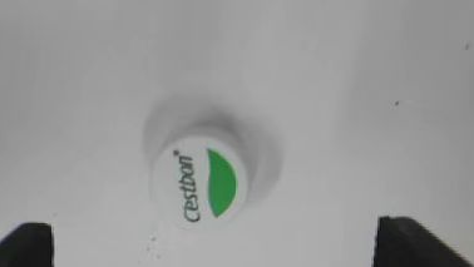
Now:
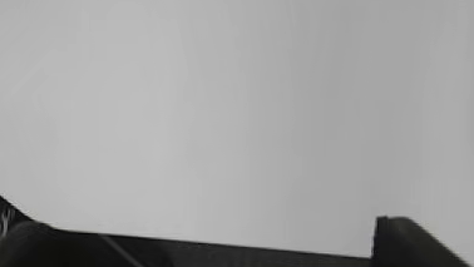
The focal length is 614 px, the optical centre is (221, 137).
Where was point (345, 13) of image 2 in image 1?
out of view
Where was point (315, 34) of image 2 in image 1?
out of view
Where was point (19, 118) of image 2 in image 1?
out of view
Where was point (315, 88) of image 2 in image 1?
out of view
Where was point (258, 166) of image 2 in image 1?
out of view
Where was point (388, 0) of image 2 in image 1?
out of view
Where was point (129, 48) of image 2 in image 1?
out of view
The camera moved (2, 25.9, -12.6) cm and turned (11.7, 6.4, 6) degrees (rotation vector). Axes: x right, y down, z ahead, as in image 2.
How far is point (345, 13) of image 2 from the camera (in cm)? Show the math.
Same point in image 1: out of view, so can't triangulate
Depth ≈ 32.0 cm
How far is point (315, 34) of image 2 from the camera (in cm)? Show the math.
Same point in image 1: out of view, so can't triangulate
Depth ≈ 32.1 cm
